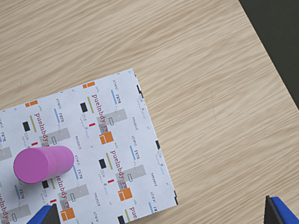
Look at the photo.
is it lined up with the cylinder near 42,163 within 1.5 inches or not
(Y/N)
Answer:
N
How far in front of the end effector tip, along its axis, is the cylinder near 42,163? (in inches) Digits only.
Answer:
2.9
